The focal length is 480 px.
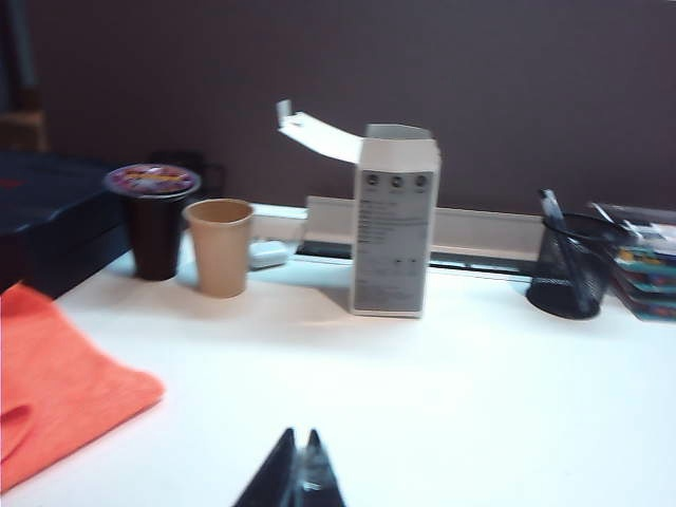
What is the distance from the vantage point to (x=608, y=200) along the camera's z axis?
708 mm

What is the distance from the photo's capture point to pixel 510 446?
35.9 centimetres

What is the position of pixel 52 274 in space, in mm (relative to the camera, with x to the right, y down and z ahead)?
(-303, 20, 496)

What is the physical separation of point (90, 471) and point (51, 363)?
126mm

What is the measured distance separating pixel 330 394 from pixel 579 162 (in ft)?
1.68

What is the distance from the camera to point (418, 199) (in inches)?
17.97

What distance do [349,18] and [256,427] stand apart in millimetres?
515

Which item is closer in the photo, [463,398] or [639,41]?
[463,398]

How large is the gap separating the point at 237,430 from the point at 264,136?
1.514 ft

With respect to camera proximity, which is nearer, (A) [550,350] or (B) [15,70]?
(A) [550,350]

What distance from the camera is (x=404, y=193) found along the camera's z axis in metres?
0.46

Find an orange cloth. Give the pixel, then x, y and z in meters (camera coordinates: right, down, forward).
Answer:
(57, 386), at (-0.227, 0.103, 0.377)

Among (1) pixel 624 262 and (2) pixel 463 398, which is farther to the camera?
(1) pixel 624 262

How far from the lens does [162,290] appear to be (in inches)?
21.17

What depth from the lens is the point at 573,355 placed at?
47.2cm

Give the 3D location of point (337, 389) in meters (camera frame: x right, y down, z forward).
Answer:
(-0.008, 0.114, 0.405)

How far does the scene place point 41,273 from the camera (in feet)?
1.58

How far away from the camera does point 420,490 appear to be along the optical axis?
0.32 meters
